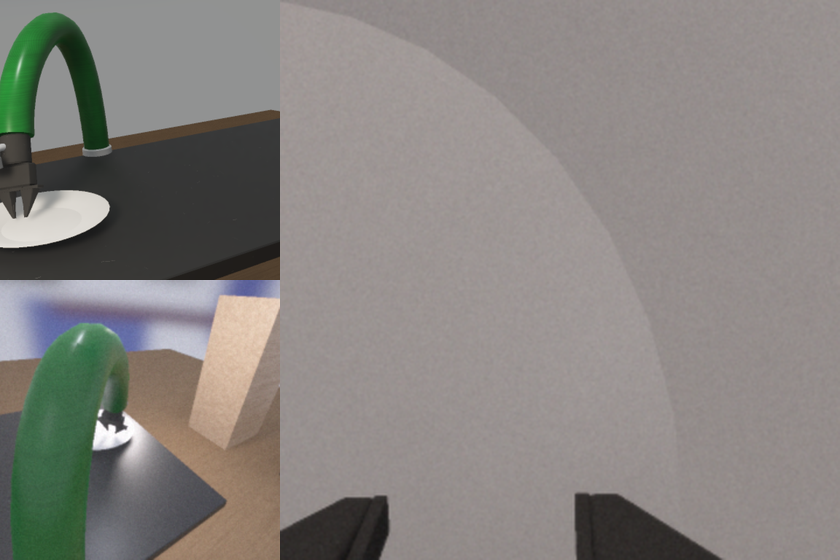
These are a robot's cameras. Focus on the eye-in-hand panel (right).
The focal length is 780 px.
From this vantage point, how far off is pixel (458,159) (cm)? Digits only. 11.2
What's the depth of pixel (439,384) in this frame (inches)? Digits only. 4.3
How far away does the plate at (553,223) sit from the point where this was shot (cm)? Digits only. 10.9
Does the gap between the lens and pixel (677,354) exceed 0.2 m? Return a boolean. false
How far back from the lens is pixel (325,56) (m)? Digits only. 0.117
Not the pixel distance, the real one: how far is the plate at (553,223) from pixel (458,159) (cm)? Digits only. 1.7
